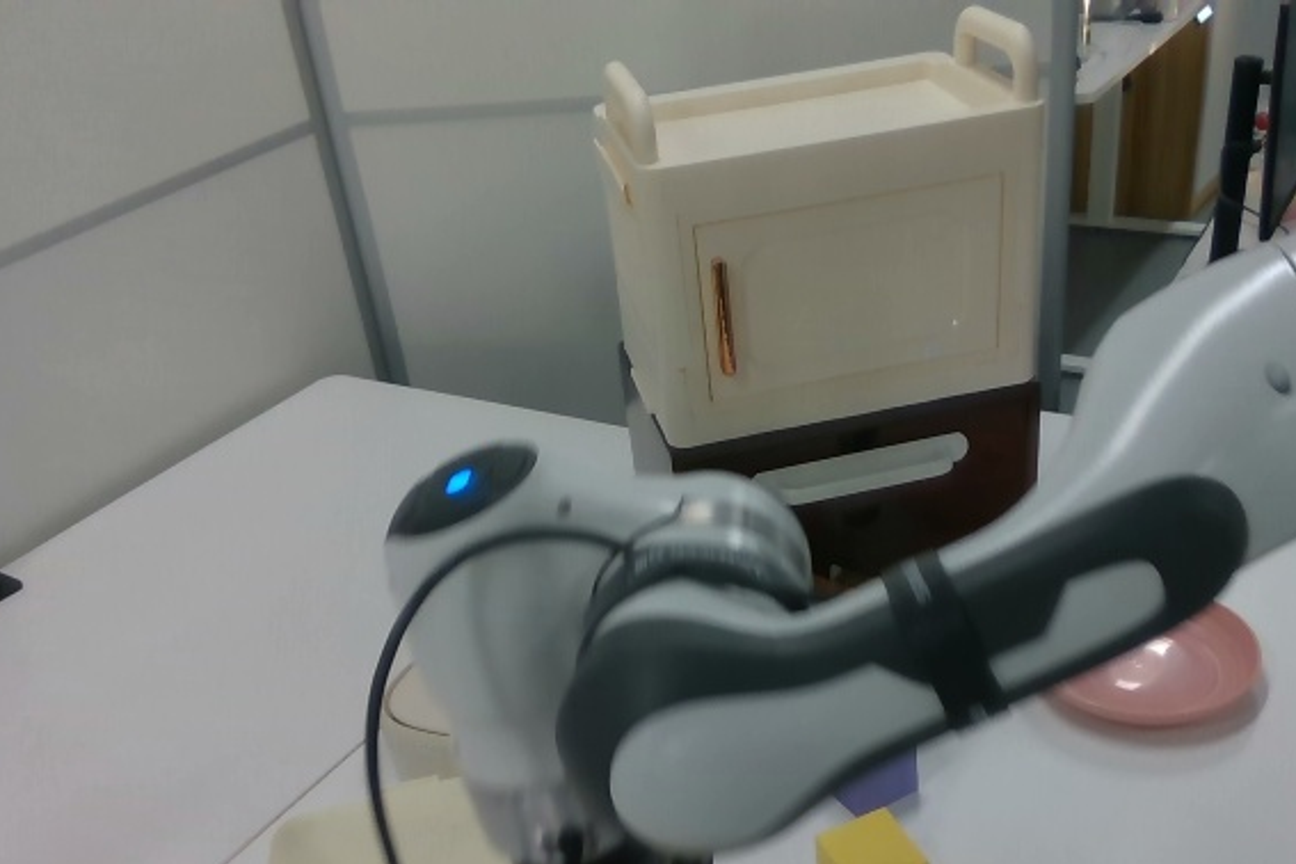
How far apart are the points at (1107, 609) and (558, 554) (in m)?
0.218
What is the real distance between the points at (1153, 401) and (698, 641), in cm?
18.4
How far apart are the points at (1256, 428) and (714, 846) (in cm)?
24.6
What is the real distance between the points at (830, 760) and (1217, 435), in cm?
17.8
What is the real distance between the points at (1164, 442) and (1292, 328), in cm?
6.4
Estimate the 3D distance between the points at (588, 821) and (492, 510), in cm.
15.8
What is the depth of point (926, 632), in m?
0.485
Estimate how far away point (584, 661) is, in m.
0.525
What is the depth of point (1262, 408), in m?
0.493
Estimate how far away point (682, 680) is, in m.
0.488
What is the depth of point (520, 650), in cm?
57.3
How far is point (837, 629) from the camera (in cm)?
49.0
